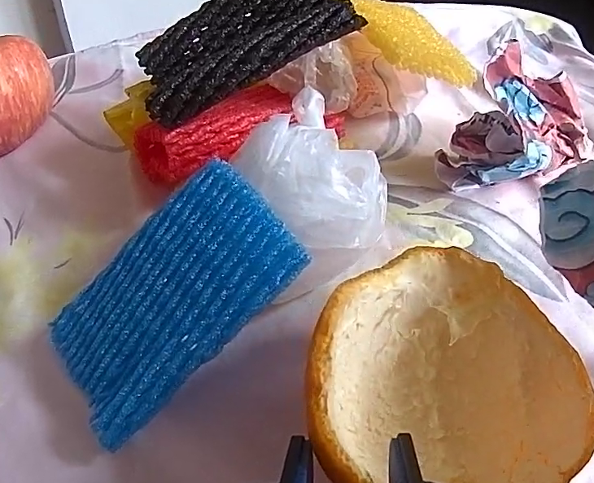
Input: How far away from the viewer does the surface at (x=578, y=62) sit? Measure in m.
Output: Looks like 0.337 m.
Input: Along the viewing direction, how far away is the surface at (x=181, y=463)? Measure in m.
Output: Estimated at 0.148 m.
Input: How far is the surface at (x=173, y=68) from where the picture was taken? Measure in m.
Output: Roughly 0.223 m from the viewpoint.
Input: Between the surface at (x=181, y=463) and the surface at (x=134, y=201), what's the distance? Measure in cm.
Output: Close to 13.5 cm.
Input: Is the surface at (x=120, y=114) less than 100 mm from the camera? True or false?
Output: false
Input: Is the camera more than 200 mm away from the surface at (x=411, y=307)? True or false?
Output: false
